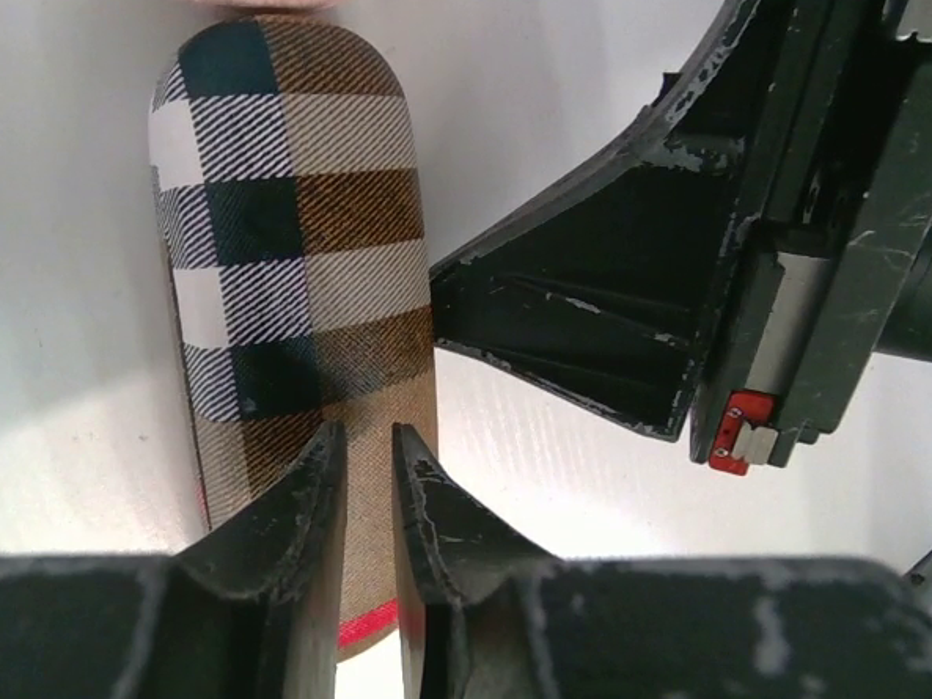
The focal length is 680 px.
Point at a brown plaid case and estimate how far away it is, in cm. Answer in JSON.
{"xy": [280, 129], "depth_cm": 13.4}
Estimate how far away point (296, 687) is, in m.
0.063
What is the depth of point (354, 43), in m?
0.147
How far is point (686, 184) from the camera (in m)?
0.137
